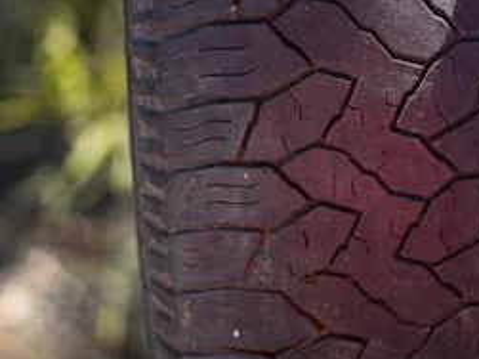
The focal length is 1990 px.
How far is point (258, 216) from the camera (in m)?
0.79
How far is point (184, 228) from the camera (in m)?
0.81
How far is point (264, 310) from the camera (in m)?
0.81
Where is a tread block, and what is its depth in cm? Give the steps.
Location: (260, 253)
Endpoints: (174, 270), (350, 233)
Apparent size = √((350 - 174)² + (270 - 233)²) = 180 px
Actual size ≈ 7.2 cm
Depth = focal length × actual size / apparent size = 1990 × 7.2 / 180 = 79.6 cm
